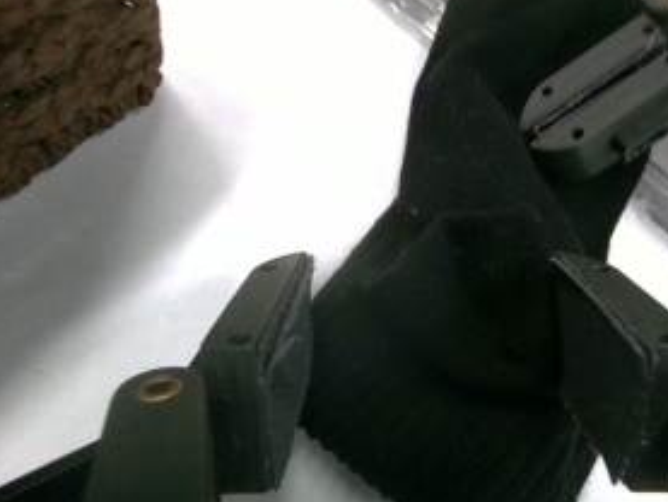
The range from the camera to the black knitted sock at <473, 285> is ten centimetres.
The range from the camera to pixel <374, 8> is sixteen centimetres.
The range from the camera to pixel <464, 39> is fifteen centimetres.
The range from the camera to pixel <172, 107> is thirteen centimetres.
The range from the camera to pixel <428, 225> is ten centimetres.
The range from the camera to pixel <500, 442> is nine centimetres.
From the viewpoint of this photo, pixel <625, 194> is thirteen centimetres away.
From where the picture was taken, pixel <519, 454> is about nine centimetres away.
